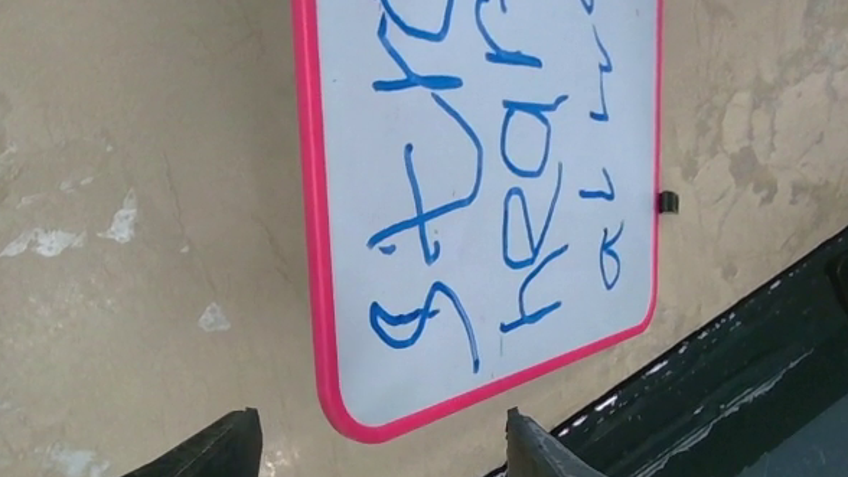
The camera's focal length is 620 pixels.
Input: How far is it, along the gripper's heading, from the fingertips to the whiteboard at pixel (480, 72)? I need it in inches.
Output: ~6.1 in
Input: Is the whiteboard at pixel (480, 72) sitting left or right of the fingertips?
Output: right
